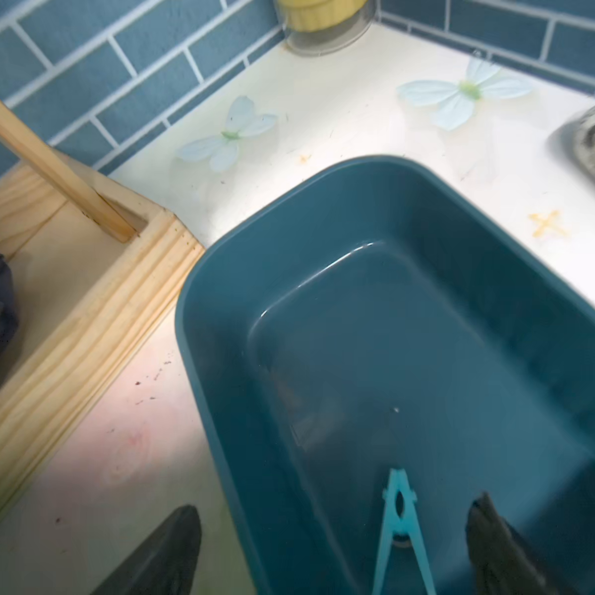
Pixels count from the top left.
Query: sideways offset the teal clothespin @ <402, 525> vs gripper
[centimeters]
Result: Right: 3.5 cm.
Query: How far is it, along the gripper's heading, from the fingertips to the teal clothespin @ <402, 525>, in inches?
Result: 1.6 in.
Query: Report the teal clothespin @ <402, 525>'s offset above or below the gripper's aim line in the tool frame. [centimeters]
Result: Down: 6.9 cm.
